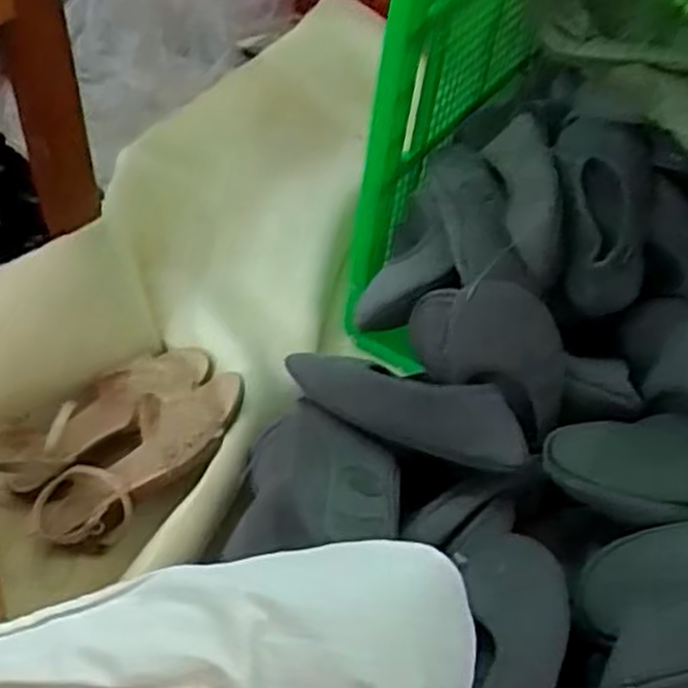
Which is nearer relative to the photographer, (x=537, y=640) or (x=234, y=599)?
(x=234, y=599)

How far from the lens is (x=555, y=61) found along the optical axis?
1.00 m

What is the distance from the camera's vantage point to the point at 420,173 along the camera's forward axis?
3.020 feet

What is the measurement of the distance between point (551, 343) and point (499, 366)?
0.166 feet

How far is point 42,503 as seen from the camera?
0.84 meters

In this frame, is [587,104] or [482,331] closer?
[482,331]

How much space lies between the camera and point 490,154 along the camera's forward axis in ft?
2.88

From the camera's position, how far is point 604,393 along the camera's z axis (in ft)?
2.62

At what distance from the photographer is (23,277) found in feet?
2.70

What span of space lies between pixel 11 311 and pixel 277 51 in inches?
28.74

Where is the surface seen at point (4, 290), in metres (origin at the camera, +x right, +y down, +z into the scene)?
(-0.342, -0.054, 0.827)

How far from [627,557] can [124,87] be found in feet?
3.32

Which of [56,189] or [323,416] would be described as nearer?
[323,416]

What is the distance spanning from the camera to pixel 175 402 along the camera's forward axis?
831mm

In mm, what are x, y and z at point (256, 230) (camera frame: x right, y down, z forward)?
(-122, -158, 1149)

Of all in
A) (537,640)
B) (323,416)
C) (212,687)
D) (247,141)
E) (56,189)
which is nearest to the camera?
(212,687)

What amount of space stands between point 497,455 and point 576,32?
573mm

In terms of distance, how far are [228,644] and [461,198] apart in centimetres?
62.7

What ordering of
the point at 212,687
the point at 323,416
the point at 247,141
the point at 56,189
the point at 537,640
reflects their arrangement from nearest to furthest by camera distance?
1. the point at 212,687
2. the point at 537,640
3. the point at 323,416
4. the point at 56,189
5. the point at 247,141

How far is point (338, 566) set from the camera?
1.309 ft

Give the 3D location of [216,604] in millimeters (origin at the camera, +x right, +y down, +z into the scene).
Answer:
(-57, 116, 364)

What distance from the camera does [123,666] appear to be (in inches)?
13.23

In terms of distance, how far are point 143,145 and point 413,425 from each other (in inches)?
24.93
